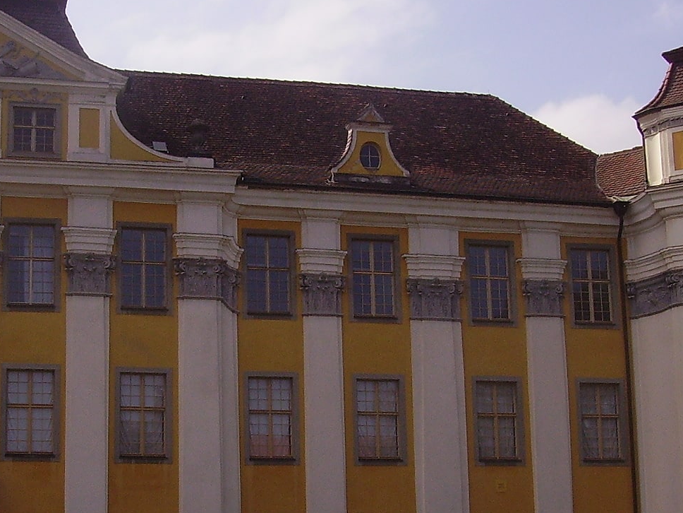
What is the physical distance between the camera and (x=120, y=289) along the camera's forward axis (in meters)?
36.0

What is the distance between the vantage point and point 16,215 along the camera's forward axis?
3557cm

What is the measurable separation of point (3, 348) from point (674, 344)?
58.0 feet

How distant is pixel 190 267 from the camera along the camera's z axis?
36.2 metres

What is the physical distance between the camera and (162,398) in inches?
1401

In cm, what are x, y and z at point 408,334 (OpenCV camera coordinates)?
(178, 208, 3845)

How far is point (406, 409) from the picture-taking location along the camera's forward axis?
38.0 m

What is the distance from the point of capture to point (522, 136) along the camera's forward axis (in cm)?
4348

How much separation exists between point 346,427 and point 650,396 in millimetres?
8411

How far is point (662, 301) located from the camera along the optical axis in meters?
39.6

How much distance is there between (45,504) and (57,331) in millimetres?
4254

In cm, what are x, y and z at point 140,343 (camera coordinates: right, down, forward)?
(-501, 216, 3568)

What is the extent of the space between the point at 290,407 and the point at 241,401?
1331 millimetres

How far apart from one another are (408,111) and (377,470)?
11.6 m

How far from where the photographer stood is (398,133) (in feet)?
138

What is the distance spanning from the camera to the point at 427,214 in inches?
1537

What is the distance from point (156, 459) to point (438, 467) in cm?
755

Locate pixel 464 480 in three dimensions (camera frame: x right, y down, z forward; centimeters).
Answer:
(322, 588, 3789)
